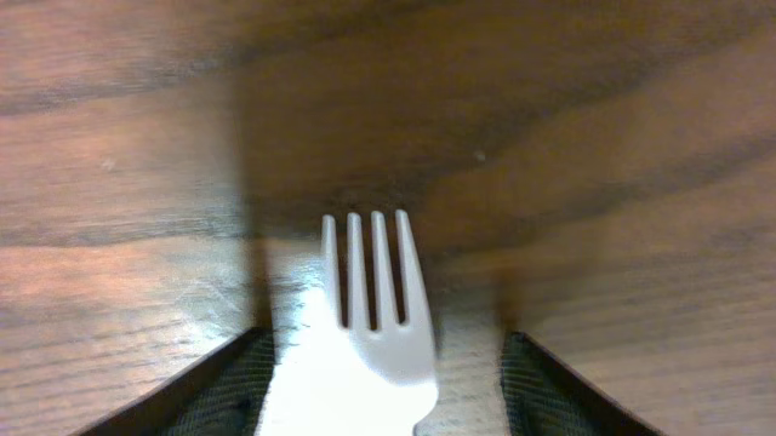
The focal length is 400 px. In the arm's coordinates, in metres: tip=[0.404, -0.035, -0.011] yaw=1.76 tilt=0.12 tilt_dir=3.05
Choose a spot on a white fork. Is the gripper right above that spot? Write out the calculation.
White fork: pixel (386, 393)
Going straight down, the gripper lands at: (383, 360)
Gap right in the image ≈ 0.000 m
Gap up in the image ≈ -0.005 m
Image right, in the arm's axes = (cos(yaw), sin(yaw)) = (cos(1.76), sin(1.76)) = (-0.188, 0.982)
Image up, in the arm's axes = (-sin(yaw), cos(yaw)) = (-0.982, -0.188)
Move = gap right × image right + gap up × image up = 0.000 × (-0.188, 0.982) + (-0.005) × (-0.982, -0.188) = (0.005, 0.001) m
Target = tip + move = (0.404, -0.035) + (0.005, 0.001) = (0.409, -0.034) m
Length of the move = √(0.005² + 0.001²) = 0.005 m
Lined up (within 0.02 m)? 0.005 < 0.02, so yes
